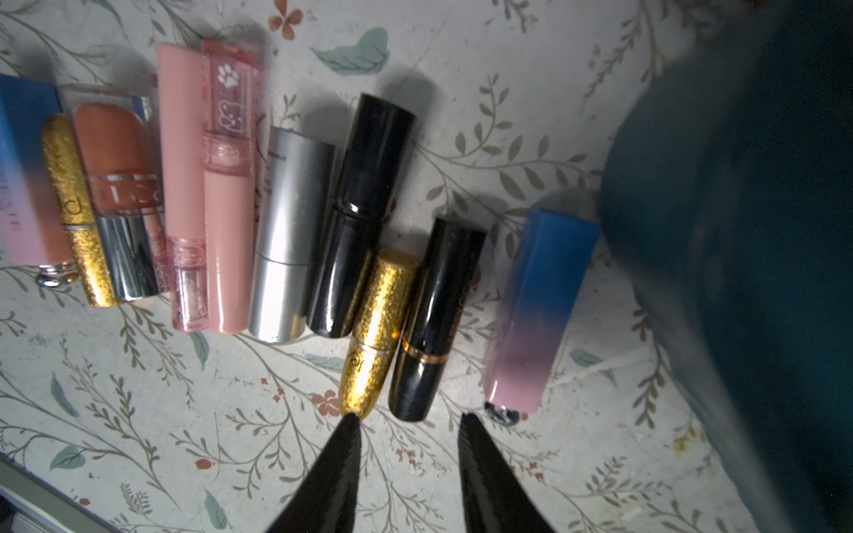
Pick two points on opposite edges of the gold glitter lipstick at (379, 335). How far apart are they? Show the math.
True size ≈ 1.8 cm
Opposite edges: (354, 327), (397, 341)
Apparent size = √((397 - 354)² + (341 - 327)²) = 45 px
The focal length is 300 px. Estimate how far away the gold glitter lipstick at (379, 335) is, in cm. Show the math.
Depth = focal length · true size / apparent size = 300 · 1.8 / 45 = 12.0 cm
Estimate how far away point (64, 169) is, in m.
0.115
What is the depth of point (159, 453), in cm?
17.4
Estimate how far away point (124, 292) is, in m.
0.122
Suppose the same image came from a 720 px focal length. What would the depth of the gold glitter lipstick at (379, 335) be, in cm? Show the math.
Depth = focal length · true size / apparent size = 720 · 1.8 / 45 = 28.8 cm
